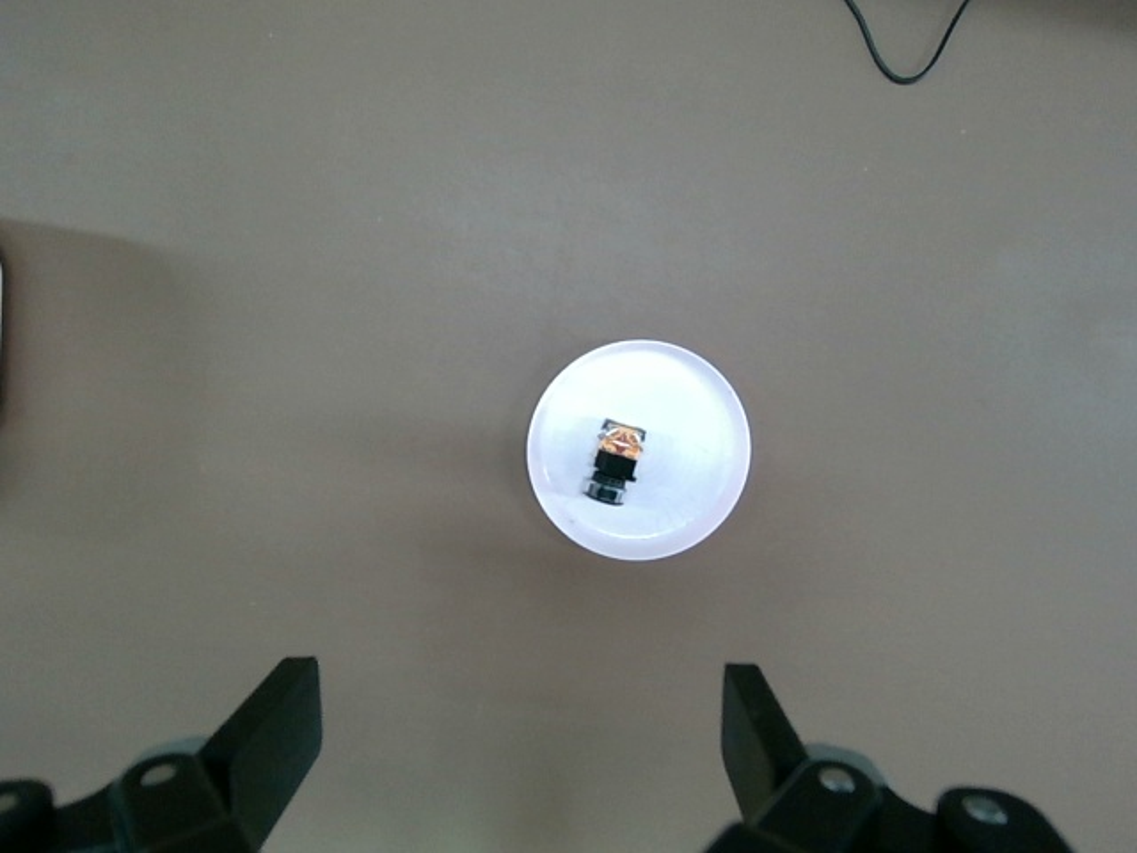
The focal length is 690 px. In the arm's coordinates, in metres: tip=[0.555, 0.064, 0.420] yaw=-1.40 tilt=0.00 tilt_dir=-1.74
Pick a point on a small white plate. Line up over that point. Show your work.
Small white plate: at (702, 446)
Spot straight below the gripper: (553, 441)
Error right in the picture ≈ 0.127 m
Error up in the picture ≈ -0.006 m
Picture right, in the arm's axes = (cos(yaw), sin(yaw)) = (cos(-1.40), sin(-1.40)) = (0.170, -0.985)
Picture up, in the arm's axes = (-sin(yaw), cos(yaw)) = (0.985, 0.170)
Move = error right × picture right + error up × picture up = 0.127 × (0.170, -0.985) + (-0.006) × (0.985, 0.170) = (0.016, -0.126) m
Goal = tip + move = (0.555, 0.064) + (0.016, -0.126) = (0.571, -0.062) m
Length of the move = √(0.016² + (-0.126)²) = 0.127 m
Already lined up (within 0.02 m)? 0.127 ≥ 0.02, so no
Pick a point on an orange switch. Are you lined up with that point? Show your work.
Orange switch: at (617, 459)
Spot straight below the gripper: (553, 441)
Error right in the picture ≈ 0.052 m
Error up in the picture ≈ -0.011 m
Picture right, in the arm's axes = (cos(yaw), sin(yaw)) = (cos(-1.40), sin(-1.40)) = (0.170, -0.985)
Picture up, in the arm's axes = (-sin(yaw), cos(yaw)) = (0.985, 0.170)
Move = error right × picture right + error up × picture up = 0.052 × (0.170, -0.985) + (-0.011) × (0.985, 0.170) = (-0.002, -0.053) m
Goal = tip + move = (0.555, 0.064) + (-0.002, -0.053) = (0.553, 0.011) m
Length of the move = √((-0.002)² + (-0.053)²) = 0.053 m
Lined up (within 0.02 m)? 0.053 ≥ 0.02, so no
